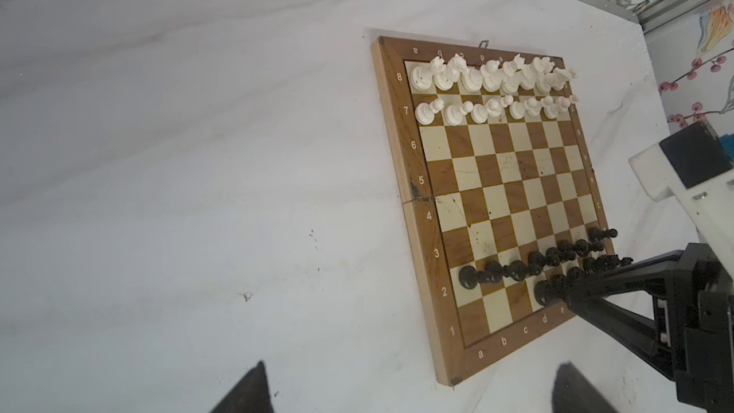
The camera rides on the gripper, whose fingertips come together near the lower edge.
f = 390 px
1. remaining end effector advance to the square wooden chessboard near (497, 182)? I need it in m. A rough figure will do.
Around 0.23 meters.
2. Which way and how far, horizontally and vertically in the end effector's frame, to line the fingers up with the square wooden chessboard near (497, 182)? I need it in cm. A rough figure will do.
Right by 7 centimeters / down by 7 centimeters.
